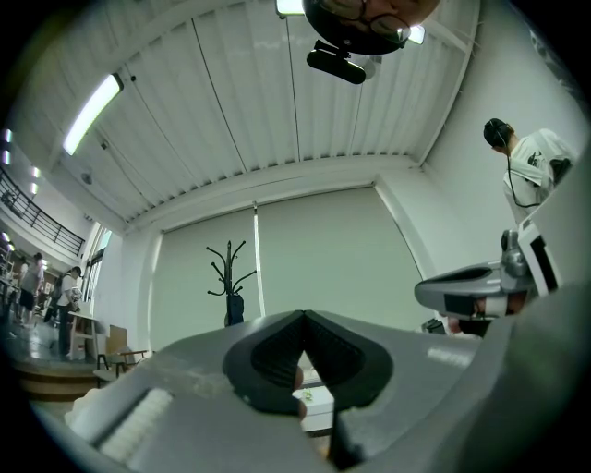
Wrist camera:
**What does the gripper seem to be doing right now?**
Possibly handling a small item

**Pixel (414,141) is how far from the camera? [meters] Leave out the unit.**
1.51

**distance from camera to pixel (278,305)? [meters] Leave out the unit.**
1.25

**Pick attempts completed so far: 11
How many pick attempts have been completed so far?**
11 pick attempts

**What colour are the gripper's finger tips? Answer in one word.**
Black

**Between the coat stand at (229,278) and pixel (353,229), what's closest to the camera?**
coat stand at (229,278)

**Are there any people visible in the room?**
Yes, several people can be seen in the room.

